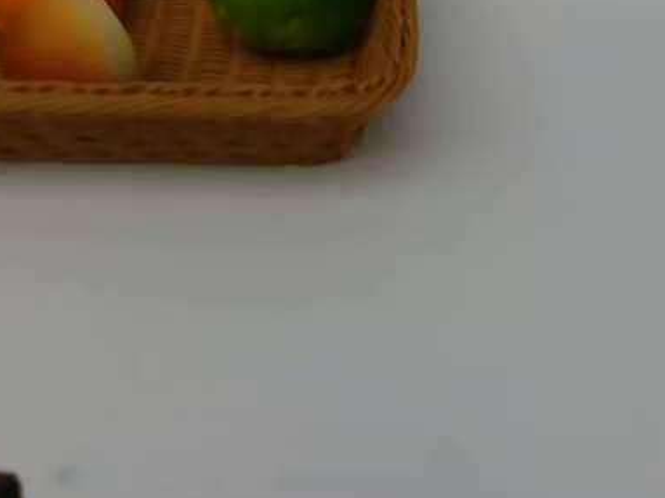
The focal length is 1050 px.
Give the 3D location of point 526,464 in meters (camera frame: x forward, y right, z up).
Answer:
(0.425, 0.079, -0.087)

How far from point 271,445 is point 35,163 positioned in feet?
0.693

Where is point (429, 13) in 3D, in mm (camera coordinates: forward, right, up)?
(634, 59, 142)

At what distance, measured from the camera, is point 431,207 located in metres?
0.525

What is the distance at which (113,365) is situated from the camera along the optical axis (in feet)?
1.529

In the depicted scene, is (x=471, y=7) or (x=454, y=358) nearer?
(x=454, y=358)

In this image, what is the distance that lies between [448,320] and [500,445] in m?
0.068

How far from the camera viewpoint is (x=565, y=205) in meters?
0.523

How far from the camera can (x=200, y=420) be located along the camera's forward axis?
0.445m

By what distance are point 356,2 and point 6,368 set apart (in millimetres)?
259

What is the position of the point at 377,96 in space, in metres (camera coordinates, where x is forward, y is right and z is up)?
(0.486, 0.021, 0.070)

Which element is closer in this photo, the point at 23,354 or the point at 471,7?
the point at 23,354

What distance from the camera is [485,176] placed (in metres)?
0.539

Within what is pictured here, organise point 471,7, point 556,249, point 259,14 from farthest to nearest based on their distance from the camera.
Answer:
point 471,7
point 259,14
point 556,249

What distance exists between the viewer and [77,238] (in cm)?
51.7

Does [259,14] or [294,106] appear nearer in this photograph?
[294,106]

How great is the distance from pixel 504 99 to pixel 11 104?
0.256 m

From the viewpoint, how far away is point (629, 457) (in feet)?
1.396

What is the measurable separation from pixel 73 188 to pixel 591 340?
0.870 ft

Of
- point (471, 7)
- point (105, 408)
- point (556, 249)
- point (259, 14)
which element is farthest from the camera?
point (471, 7)

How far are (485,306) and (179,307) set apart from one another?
0.139 m

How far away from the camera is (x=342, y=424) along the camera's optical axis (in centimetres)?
44.1

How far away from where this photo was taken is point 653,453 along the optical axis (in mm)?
426
